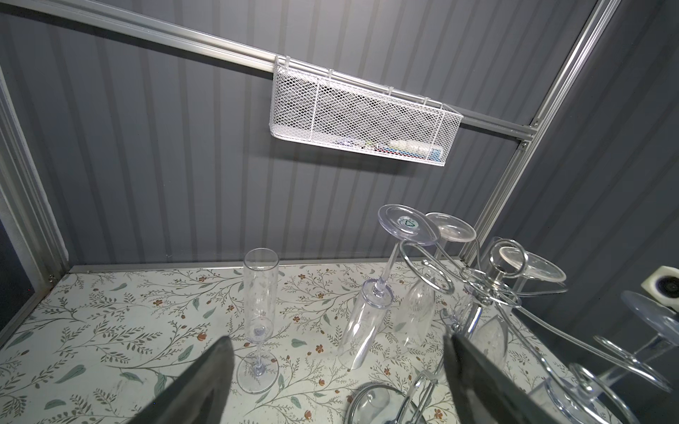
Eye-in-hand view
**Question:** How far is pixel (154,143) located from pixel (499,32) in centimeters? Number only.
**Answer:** 80.4

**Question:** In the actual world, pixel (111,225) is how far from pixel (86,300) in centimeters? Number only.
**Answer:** 14.9

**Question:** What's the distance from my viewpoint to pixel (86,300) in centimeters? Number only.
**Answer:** 46.5

